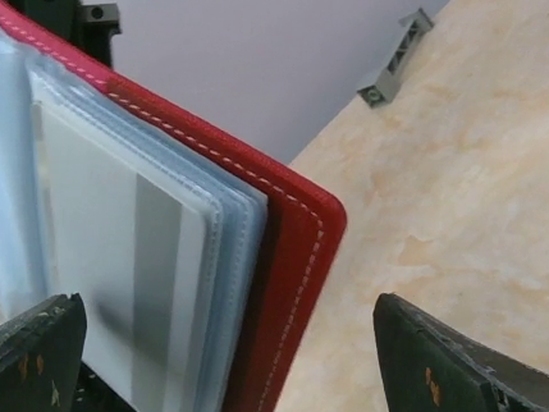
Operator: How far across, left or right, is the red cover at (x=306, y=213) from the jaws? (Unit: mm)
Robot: Right 16 mm
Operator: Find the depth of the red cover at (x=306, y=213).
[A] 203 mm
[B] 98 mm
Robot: [B]
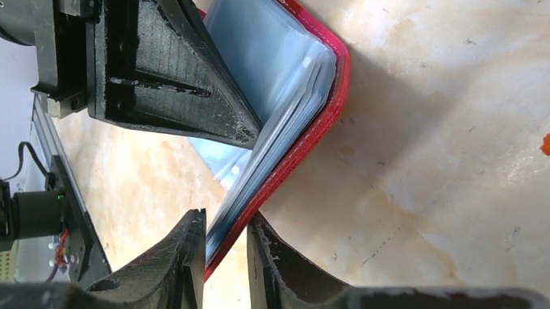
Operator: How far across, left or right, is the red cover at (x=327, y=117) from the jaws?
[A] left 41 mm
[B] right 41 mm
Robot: [B]
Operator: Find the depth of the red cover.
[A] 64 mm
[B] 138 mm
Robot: [B]
